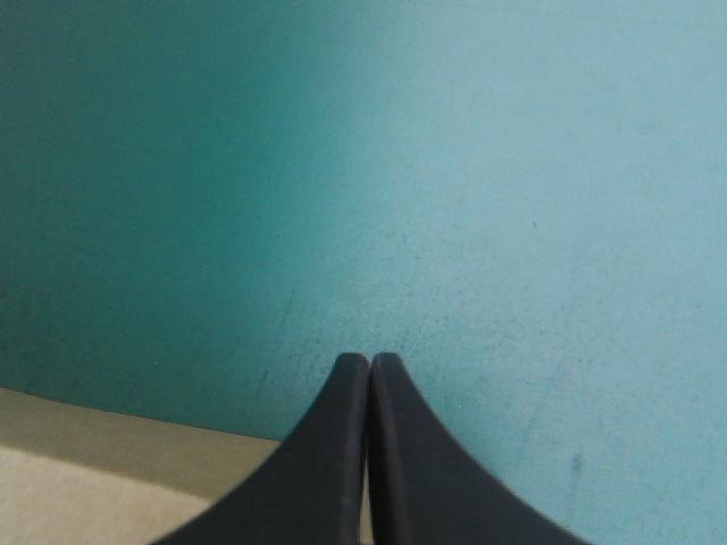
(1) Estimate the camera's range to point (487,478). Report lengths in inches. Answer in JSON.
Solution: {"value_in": 3.0}
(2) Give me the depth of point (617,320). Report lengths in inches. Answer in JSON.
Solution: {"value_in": 13.7}
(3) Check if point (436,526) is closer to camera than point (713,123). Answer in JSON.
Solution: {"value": true}
